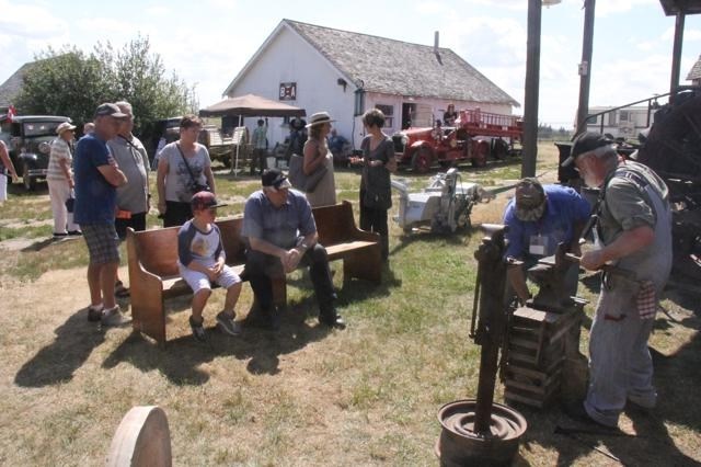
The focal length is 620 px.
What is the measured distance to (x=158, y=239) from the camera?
521 cm

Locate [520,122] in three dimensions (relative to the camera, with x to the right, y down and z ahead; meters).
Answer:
(7.00, -4.57, 25.64)

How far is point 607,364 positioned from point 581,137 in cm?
130

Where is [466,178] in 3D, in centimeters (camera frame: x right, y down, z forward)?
(329, -157, 1777)

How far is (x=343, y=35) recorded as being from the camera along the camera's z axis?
88.0 ft

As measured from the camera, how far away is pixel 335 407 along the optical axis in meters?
3.93

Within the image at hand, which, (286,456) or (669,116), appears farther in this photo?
(669,116)

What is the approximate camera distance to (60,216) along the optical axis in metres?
8.79

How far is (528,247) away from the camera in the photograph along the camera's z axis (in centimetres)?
451

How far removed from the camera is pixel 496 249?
2887mm

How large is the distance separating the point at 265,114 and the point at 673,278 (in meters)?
15.4

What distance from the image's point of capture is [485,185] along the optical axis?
1566 cm

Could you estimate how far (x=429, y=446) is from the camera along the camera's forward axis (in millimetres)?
3484

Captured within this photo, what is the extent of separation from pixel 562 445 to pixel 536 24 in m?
6.89

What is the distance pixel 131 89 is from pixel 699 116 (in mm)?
25010

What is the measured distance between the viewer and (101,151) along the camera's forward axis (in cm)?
483

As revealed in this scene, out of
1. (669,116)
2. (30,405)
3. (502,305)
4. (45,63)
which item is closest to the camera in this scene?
(502,305)

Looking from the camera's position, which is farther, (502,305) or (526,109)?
(526,109)

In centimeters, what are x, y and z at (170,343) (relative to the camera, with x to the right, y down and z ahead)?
(-141, 86, 490)

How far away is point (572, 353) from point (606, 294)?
2.40ft

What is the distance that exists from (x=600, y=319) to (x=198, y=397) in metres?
2.52

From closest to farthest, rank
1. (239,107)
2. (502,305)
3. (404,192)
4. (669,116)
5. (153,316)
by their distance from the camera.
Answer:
(502,305) < (153,316) < (669,116) < (404,192) < (239,107)
